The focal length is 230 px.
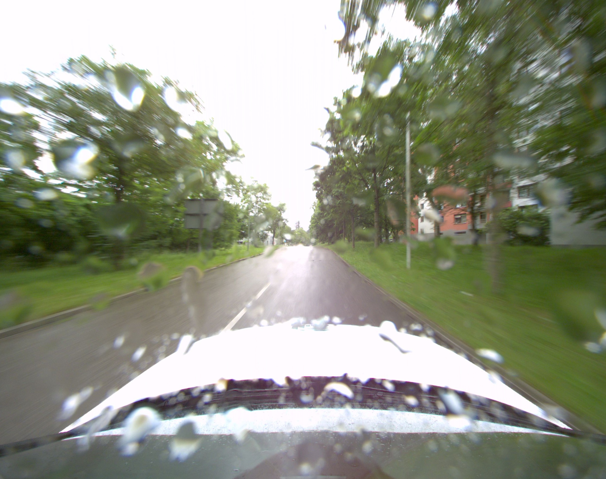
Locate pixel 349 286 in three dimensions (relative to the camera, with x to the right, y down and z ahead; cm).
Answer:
(135, 153, 726)

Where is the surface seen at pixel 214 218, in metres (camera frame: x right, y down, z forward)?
(-6.21, -1.28, 15.16)

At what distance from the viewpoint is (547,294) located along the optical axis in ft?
15.2

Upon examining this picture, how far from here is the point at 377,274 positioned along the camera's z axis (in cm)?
873

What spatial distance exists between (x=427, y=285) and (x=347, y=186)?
11.0 m

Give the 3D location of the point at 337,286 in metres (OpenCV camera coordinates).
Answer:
(0.96, 1.53, 7.29)

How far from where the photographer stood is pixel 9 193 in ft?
44.3

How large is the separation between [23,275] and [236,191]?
58.5 feet

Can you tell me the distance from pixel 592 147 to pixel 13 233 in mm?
24789

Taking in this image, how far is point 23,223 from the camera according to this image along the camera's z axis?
15.1 metres

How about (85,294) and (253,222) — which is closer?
(85,294)

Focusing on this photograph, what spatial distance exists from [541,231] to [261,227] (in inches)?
1345

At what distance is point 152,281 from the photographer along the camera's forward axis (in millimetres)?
7626

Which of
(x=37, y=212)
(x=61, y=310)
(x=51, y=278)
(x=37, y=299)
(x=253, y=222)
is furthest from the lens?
(x=253, y=222)

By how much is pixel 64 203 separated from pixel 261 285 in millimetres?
16357

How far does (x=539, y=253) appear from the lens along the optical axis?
9.94 metres

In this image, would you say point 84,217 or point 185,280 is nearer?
point 185,280

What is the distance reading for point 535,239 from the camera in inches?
828

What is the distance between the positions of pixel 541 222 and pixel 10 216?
3751cm

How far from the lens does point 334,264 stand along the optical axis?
13577 mm

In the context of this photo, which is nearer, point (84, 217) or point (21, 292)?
point (21, 292)

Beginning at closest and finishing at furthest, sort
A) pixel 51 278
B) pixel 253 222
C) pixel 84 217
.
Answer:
pixel 51 278 → pixel 84 217 → pixel 253 222

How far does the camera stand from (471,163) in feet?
15.9
